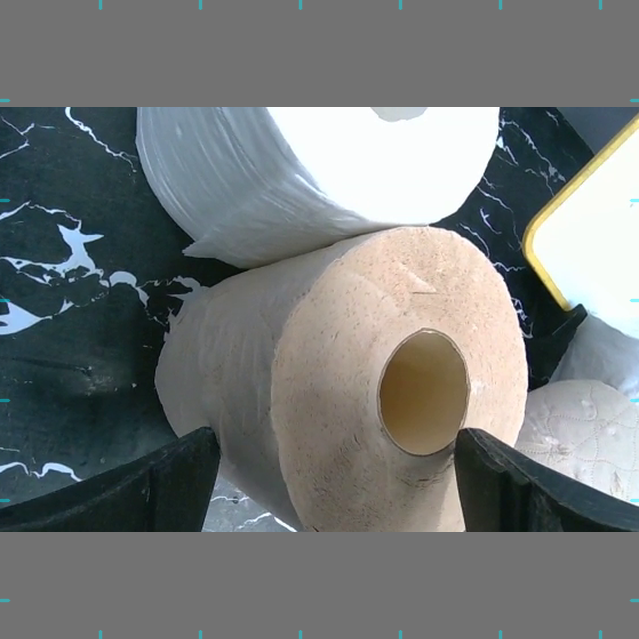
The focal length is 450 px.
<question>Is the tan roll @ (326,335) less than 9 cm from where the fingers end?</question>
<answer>yes</answer>
